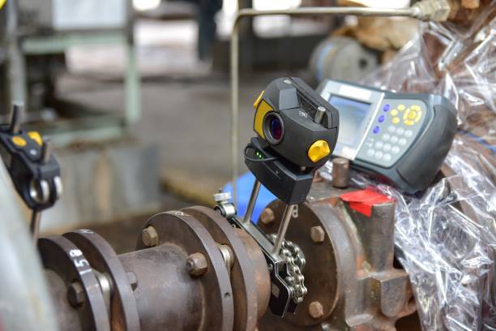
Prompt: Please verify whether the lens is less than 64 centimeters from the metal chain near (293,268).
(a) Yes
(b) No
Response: b

